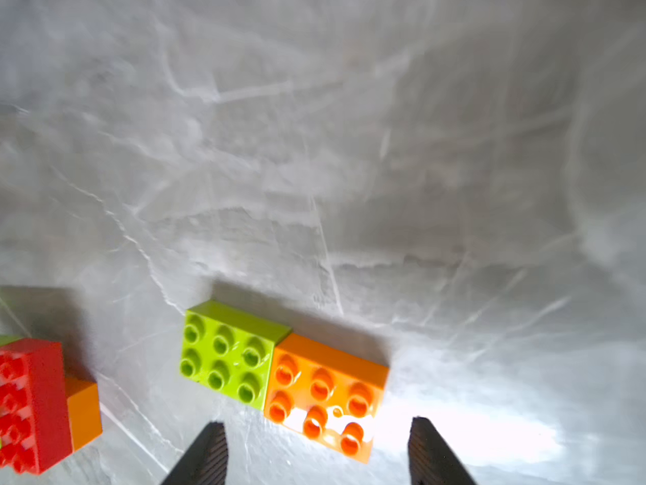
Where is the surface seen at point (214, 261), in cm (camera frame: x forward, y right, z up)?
(17.6, -5.7, -0.9)

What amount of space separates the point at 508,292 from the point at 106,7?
238 mm

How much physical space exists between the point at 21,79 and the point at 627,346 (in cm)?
33.4

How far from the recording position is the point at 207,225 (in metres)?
0.175

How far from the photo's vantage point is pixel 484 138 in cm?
13.3

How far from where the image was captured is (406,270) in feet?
0.481

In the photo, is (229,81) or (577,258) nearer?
(577,258)

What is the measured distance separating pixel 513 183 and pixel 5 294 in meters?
0.318

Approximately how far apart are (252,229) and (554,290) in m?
0.127

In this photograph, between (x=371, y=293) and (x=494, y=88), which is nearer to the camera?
(x=494, y=88)

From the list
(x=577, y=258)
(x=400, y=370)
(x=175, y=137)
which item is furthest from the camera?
(x=175, y=137)

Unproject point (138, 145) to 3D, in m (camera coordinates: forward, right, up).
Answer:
(0.184, -0.102, 0.050)

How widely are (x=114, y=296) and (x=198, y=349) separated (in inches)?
3.12

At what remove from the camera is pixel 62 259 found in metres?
0.212

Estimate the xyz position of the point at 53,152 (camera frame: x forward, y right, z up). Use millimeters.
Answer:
(205, -167, 52)

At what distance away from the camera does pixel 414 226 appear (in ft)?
0.472

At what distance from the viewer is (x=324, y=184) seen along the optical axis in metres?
0.154

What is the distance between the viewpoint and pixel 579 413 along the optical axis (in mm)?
132

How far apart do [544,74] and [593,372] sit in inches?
3.99

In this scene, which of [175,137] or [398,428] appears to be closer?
[398,428]

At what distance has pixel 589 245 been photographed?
12.6 cm

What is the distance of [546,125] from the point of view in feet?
0.416

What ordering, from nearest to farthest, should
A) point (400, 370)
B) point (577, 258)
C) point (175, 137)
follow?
point (577, 258) < point (400, 370) < point (175, 137)
